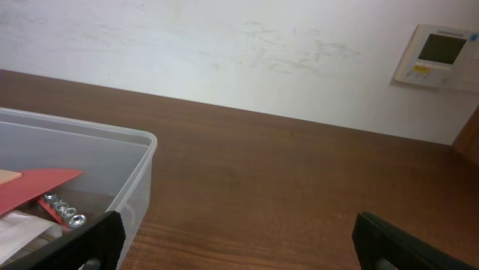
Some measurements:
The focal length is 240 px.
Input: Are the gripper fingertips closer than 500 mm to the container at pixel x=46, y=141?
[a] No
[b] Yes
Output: [b]
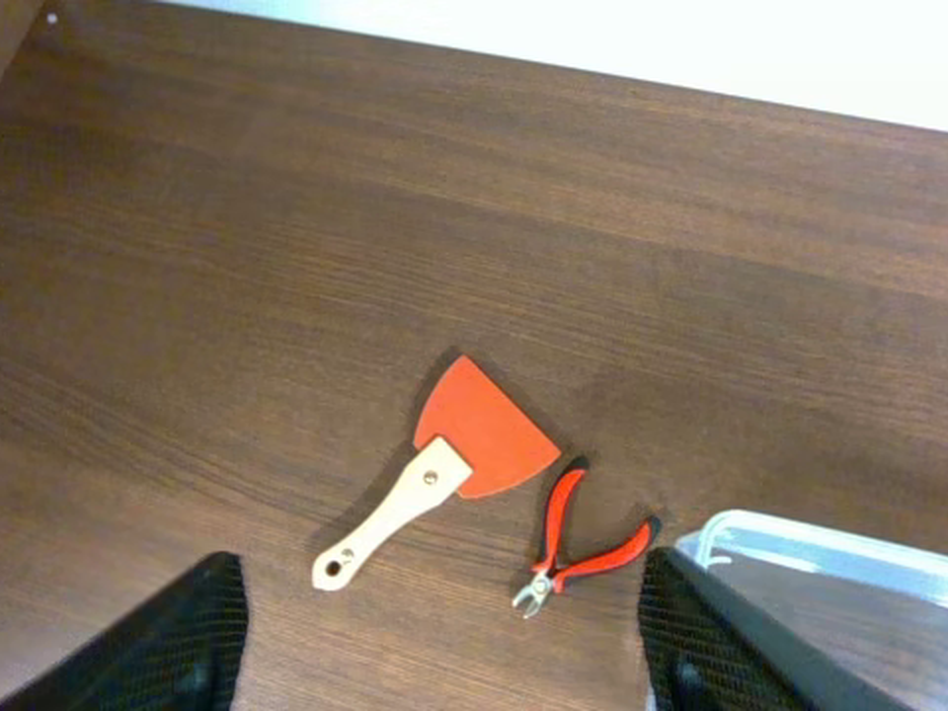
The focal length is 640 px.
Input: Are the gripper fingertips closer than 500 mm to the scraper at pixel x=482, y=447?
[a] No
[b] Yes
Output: [b]
